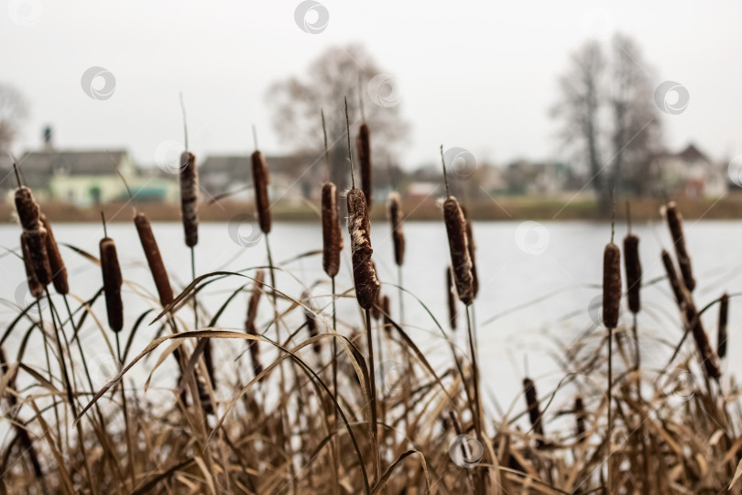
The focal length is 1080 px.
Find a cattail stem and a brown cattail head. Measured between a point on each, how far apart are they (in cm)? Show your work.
Cattail stem: at (373, 399), depth ≈ 143.7 cm
Brown cattail head: at (362, 249), depth ≈ 142.3 cm
Difference across the image ≈ 19.9 cm
Depth difference = 143.7 − 142.3 = 1.4 cm
Distance = √(difference across the image² + depth difference²) = √(19.9² + 1.4²) = 19.9 cm
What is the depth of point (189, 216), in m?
1.59
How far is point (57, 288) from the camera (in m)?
1.56
